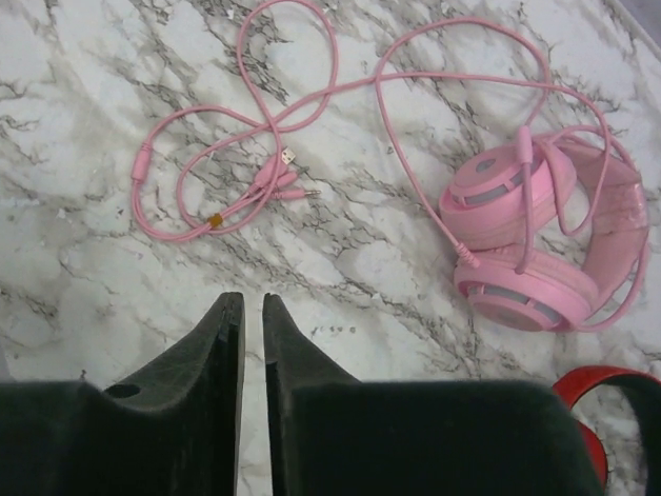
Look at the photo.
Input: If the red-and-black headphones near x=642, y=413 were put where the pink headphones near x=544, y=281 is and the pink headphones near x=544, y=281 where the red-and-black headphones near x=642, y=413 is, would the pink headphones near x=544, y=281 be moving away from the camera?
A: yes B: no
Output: B
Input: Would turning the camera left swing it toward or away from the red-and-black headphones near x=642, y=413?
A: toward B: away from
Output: B
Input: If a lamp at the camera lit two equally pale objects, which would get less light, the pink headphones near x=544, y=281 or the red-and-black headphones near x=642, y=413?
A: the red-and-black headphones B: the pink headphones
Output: B
